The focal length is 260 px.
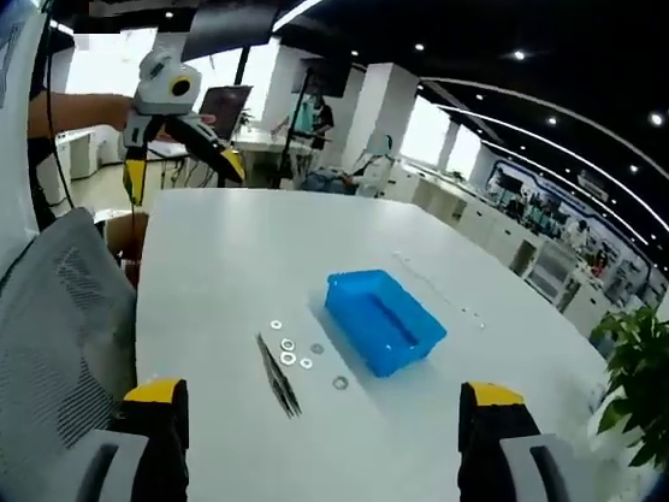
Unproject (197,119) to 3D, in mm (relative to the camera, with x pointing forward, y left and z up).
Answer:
(264, 174, 174)

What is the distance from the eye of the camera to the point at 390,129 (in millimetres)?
4067

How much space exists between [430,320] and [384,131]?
170.71 inches

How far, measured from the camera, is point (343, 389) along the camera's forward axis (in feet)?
0.895

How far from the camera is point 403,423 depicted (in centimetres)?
24.4

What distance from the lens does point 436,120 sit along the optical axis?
4983 millimetres

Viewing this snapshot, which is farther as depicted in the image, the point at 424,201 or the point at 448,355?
the point at 424,201

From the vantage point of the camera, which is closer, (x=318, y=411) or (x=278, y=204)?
(x=318, y=411)

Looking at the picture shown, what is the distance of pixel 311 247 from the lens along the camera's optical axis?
567mm

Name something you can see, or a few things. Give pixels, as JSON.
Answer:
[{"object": "grey chair", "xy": [49, 326]}]

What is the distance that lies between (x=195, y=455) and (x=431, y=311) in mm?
458

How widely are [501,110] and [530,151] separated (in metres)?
1.799

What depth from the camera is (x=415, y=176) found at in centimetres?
311.4

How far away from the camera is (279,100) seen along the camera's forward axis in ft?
11.949

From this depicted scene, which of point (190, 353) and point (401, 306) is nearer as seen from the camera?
point (190, 353)

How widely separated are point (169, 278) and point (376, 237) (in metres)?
0.545

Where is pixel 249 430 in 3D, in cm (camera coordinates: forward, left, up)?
(19.6, 8.4, -17.7)

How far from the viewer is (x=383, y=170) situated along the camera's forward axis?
2.396m
